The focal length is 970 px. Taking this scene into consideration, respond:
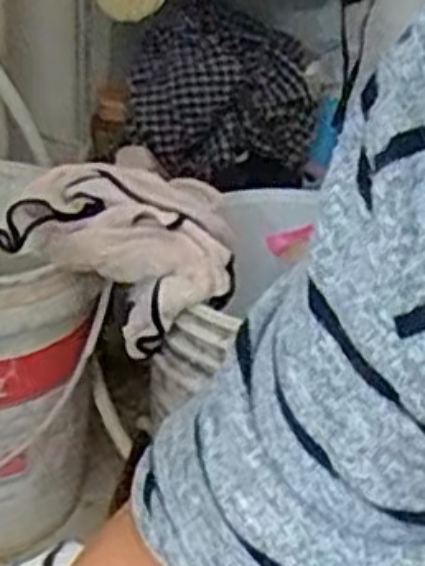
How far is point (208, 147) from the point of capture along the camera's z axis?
1.12 meters

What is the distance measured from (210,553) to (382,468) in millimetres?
70

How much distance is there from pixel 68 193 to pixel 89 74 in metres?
0.34

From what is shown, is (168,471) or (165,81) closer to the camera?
(168,471)

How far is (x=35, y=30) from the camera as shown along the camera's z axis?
4.070 feet

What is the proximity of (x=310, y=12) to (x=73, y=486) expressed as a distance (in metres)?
0.62

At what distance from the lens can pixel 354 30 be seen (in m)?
1.10

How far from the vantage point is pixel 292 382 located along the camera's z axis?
0.30 meters

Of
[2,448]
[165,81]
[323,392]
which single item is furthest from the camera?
[165,81]

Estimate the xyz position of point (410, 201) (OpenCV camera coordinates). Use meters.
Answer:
(0.050, -0.021, 0.248)

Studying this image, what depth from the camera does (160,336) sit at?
2.784ft

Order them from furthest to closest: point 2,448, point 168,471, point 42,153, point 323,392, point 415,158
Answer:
point 42,153, point 2,448, point 168,471, point 323,392, point 415,158

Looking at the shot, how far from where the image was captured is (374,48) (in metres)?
1.12

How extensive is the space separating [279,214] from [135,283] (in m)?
0.19

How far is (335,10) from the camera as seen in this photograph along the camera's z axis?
1.16 meters

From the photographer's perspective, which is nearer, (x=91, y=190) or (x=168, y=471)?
(x=168, y=471)

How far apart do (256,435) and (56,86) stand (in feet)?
3.50

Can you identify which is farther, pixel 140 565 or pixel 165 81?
pixel 165 81

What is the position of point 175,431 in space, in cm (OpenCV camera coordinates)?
(-1.3, 5.3, 35.0)

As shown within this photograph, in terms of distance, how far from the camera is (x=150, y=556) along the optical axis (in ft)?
1.14

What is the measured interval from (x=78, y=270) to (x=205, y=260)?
0.16m

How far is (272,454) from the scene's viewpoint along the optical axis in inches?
11.95

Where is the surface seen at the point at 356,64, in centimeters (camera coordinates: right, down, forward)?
(16.7, -25.2, 111.0)
